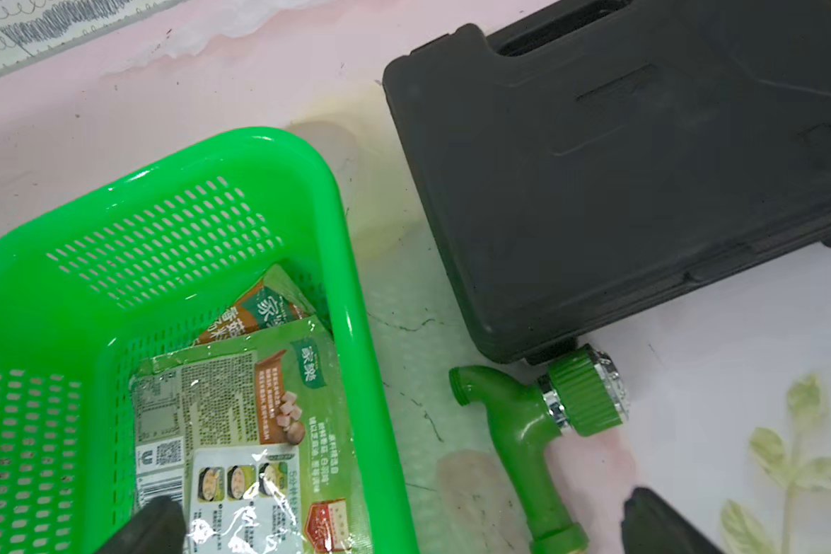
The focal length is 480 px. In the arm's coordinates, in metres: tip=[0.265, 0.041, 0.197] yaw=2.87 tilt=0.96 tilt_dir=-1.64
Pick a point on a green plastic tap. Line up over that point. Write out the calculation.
Green plastic tap: pixel (525, 424)
Going straight down, the gripper lands at: (490, 508)
Error right in the picture ≈ 0.022 m
Error up in the picture ≈ 0.035 m
Picture right, in the arm's axes = (cos(yaw), sin(yaw)) = (cos(2.87), sin(2.87)) = (-0.963, 0.268)
Picture up, in the arm's axes = (-sin(yaw), cos(yaw)) = (-0.268, -0.963)
Move = error right × picture right + error up × picture up = 0.022 × (-0.963, 0.268) + 0.035 × (-0.268, -0.963) = (-0.031, -0.028) m
New position = tip + move = (0.265, 0.041) + (-0.031, -0.028) = (0.234, 0.013) m
Length of the move = √((-0.031)² + (-0.028)²) = 0.042 m
Lined up before moving (within 0.02 m)? 0.042 ≥ 0.02, so no
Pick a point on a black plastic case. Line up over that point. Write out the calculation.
Black plastic case: pixel (678, 124)
Going straight down, the gripper lands at: (490, 508)
Error right in the picture ≈ 0.111 m
Error up in the picture ≈ 0.160 m
Picture right, in the arm's axes = (cos(yaw), sin(yaw)) = (cos(2.87), sin(2.87)) = (-0.963, 0.268)
Picture up, in the arm's axes = (-sin(yaw), cos(yaw)) = (-0.268, -0.963)
Move = error right × picture right + error up × picture up = 0.111 × (-0.963, 0.268) + 0.160 × (-0.268, -0.963) = (-0.150, -0.124) m
New position = tip + move = (0.265, 0.041) + (-0.150, -0.124) = (0.115, -0.083) m
Length of the move = √((-0.150)² + (-0.124)²) = 0.195 m
Lined up before moving (within 0.02 m)? 0.195 ≥ 0.02, so no
